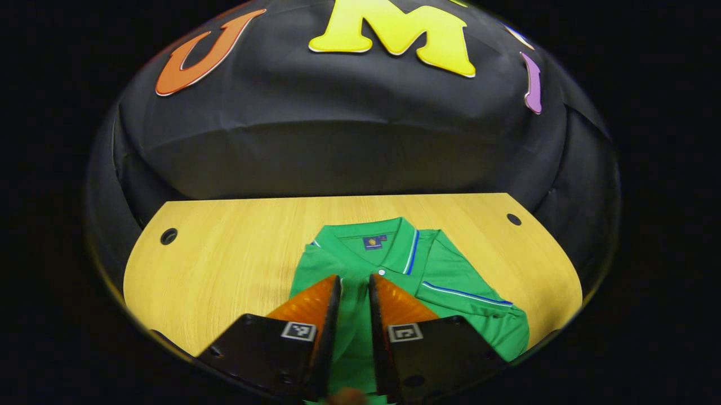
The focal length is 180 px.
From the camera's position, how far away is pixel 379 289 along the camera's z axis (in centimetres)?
12.0

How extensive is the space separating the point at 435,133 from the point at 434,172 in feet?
0.346

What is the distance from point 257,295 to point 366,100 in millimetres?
346

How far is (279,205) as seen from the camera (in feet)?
1.057

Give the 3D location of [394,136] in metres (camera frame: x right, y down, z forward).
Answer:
(0.062, -0.140, 0.290)

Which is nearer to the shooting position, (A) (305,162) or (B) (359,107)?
(B) (359,107)

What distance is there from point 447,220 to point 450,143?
180 millimetres

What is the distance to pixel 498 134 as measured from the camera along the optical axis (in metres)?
0.316

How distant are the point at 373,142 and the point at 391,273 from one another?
0.774 feet

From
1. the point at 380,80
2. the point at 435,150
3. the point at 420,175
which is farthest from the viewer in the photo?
the point at 420,175

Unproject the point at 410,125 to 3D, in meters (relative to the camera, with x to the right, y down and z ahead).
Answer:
(0.090, -0.163, 0.278)

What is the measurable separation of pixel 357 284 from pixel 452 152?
34.5 centimetres

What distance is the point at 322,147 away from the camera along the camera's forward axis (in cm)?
28.8

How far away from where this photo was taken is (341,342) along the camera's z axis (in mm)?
120

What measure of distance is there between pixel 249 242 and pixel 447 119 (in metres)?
0.421

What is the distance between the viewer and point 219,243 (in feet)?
0.727

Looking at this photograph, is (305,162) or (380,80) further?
(305,162)

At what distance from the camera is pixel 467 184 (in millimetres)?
424

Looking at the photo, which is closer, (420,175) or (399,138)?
(399,138)

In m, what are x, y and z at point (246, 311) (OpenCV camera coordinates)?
(-0.128, 0.135, 0.141)

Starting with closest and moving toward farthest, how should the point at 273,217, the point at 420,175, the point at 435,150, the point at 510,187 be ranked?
the point at 273,217
the point at 435,150
the point at 420,175
the point at 510,187

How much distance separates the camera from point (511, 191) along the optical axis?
42.5cm

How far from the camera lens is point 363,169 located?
331 millimetres
